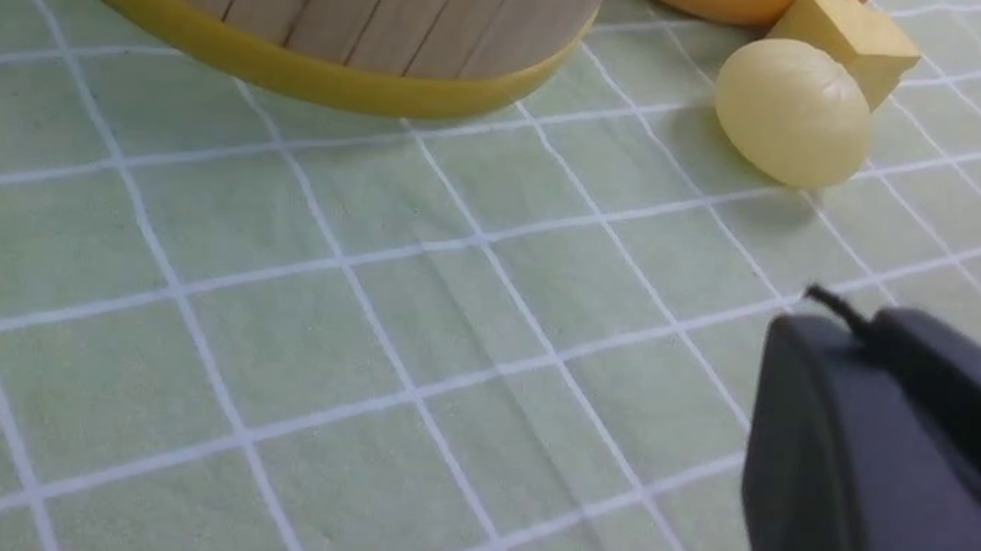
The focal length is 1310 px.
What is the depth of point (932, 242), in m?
0.448
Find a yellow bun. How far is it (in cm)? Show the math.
Location: (786, 101)
Opposite edges: (734, 53), (853, 172)
Apparent size = √((853 - 734)² + (172 - 53)²) = 168 px
True size ≈ 5.3 cm
Depth = focal length × true size / apparent size = 1310 × 5.3 / 168 = 41.3 cm
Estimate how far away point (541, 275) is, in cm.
35.7
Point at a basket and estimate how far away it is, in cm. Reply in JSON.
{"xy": [380, 10], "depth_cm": 35.2}
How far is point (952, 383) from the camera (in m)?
0.101
